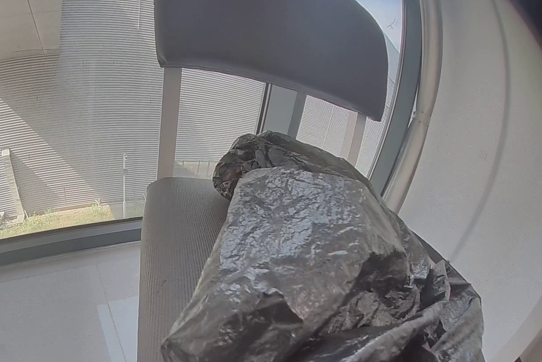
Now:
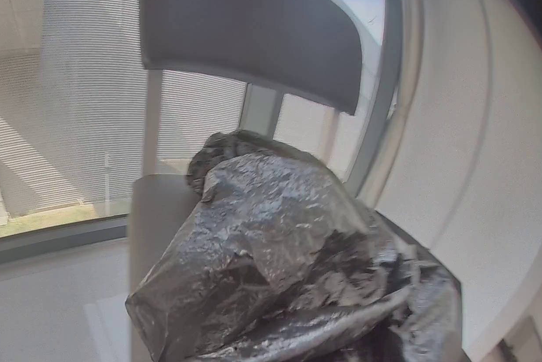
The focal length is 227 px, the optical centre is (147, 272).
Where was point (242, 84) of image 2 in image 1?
[262, 84]
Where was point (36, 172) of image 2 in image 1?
[54, 172]
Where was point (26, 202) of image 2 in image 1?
[43, 200]
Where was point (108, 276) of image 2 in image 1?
[123, 278]
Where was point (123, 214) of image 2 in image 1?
[139, 217]
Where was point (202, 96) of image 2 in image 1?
[222, 97]
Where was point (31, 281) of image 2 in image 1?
[46, 279]
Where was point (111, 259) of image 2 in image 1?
[126, 262]
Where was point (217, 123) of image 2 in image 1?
[236, 124]
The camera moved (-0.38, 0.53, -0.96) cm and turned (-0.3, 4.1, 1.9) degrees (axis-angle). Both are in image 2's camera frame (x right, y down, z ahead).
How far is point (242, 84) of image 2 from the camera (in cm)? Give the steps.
In image 1: (262, 84)
Lens distortion: too large to triangulate
Depth by eye ≈ 77.8 cm
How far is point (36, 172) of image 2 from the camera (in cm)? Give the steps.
In image 1: (54, 172)
Lens distortion: too large to triangulate
Depth by eye ≈ 73.0 cm
